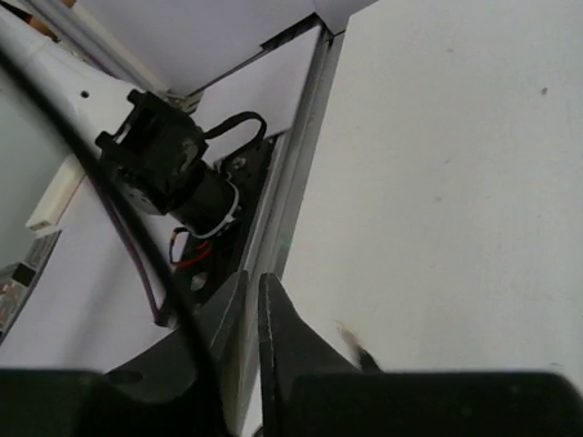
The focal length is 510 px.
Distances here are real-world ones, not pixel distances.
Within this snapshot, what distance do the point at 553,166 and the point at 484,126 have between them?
71mm

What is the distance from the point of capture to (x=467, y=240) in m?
0.33

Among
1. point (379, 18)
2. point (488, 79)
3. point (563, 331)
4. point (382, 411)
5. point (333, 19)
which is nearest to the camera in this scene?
point (382, 411)

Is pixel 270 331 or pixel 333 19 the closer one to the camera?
pixel 270 331

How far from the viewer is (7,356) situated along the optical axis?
686 millimetres

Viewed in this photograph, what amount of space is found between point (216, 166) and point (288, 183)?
0.11 metres

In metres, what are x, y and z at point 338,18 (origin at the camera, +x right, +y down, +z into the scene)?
(0.062, -0.262, 0.669)

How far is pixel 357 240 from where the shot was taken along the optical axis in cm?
38.8

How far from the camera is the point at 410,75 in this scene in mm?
471

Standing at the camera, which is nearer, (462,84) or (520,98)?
(520,98)

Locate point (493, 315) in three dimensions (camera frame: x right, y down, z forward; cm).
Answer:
(11.4, 5.5, 28.7)

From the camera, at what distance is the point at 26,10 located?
0.67 m

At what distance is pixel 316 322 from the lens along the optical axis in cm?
36.6

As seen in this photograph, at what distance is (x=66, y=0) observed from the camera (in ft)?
2.35

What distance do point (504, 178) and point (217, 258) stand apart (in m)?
0.26

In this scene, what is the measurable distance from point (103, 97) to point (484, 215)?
12.10 inches

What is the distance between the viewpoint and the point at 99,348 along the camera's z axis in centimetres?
53.2
